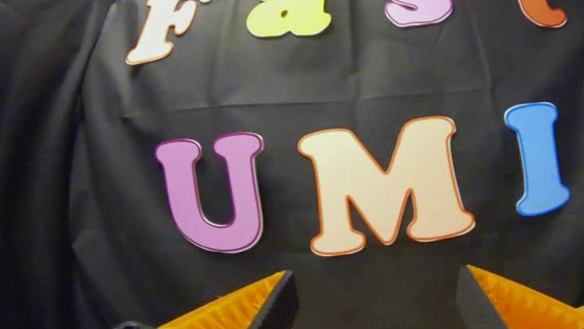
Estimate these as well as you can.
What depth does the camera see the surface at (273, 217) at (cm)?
Somewhere near 66.2 centimeters.
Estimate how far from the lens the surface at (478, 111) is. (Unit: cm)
Around 58.8 centimeters.
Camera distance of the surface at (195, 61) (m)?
Depth: 0.677 meters.
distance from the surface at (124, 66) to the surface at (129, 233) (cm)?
Around 45.2 centimeters.
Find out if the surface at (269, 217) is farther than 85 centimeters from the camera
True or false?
False.
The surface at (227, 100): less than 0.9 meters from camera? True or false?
True.
